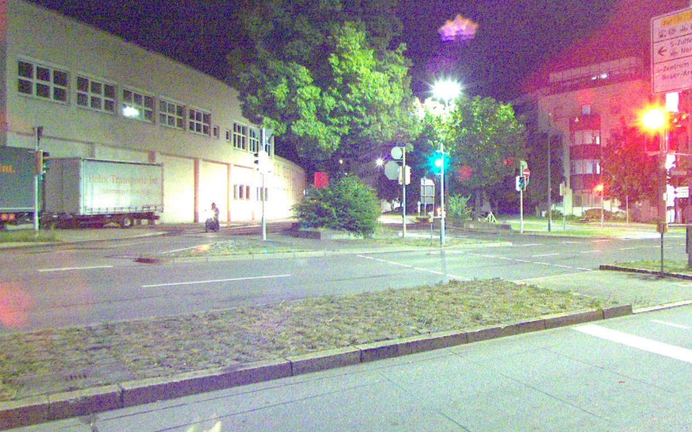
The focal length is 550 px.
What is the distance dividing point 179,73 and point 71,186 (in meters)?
15.7

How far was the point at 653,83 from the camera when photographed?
41.3 feet

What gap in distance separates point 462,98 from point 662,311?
110ft

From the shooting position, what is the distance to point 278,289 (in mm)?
9019

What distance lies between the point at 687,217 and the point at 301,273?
116ft

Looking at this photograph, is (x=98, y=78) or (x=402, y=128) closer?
(x=402, y=128)

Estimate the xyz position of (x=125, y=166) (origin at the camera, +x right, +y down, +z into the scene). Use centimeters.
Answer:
(-1255, -272, 3123)

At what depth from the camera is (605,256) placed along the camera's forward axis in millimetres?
15519

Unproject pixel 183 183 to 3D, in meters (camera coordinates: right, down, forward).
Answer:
(-12.55, -2.45, 42.53)

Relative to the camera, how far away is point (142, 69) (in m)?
37.1

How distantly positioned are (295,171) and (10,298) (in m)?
69.9

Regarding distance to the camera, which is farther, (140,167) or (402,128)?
(140,167)

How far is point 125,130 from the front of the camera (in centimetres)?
3559

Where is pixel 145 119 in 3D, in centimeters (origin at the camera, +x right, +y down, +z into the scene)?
(-1369, -634, 3744)

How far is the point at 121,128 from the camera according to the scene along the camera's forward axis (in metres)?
35.3

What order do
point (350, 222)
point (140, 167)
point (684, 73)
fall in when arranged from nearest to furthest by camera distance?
point (684, 73) → point (350, 222) → point (140, 167)

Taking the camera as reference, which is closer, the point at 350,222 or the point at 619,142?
the point at 350,222

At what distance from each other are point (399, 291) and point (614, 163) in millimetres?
62890

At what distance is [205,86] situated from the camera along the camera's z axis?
1760 inches

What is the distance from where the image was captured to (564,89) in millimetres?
70079

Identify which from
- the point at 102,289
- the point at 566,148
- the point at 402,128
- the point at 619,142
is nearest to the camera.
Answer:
the point at 102,289

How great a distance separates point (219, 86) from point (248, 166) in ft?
30.8

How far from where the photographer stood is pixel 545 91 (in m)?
72.1
